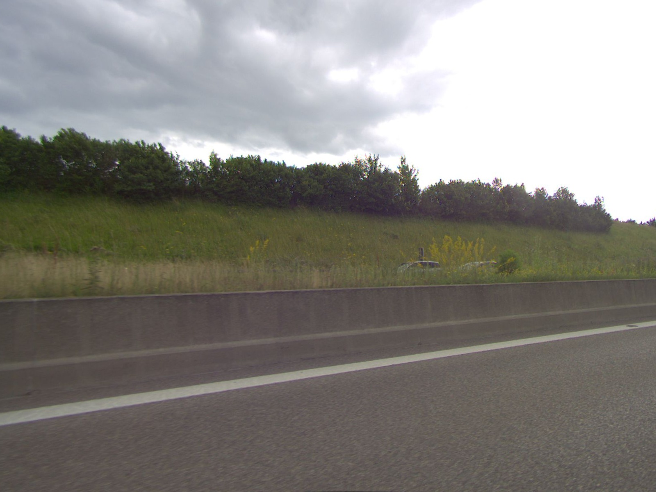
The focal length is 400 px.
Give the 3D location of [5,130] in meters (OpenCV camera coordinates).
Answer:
(-25.62, -8.87, 33.99)

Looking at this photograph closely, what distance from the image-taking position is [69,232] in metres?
30.4

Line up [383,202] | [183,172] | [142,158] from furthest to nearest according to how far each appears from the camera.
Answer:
1. [383,202]
2. [183,172]
3. [142,158]

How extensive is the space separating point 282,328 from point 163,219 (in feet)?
106

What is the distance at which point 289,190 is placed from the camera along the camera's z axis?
45.3 m

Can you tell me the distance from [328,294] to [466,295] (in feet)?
9.12

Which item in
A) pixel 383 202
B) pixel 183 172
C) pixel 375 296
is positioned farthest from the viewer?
pixel 383 202

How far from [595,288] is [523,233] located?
2041 inches

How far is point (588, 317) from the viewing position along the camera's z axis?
8.78m

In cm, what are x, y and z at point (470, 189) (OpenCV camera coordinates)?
(2019, -769, 5617)

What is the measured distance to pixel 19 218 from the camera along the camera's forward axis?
1196 inches

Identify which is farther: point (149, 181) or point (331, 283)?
point (149, 181)

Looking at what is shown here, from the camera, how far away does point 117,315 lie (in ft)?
15.5

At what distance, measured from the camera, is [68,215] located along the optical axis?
32.1 meters

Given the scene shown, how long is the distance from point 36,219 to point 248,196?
17.2 m

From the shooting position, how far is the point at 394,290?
6489mm

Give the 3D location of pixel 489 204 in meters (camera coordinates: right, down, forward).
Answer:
(23.71, -5.83, 57.90)

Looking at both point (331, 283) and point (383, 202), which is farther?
point (383, 202)

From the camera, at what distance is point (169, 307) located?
4.95 metres

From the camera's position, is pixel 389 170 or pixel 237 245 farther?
pixel 389 170

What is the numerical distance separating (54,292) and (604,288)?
10804mm

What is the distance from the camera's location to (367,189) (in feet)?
156

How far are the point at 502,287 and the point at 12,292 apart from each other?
24.5 feet
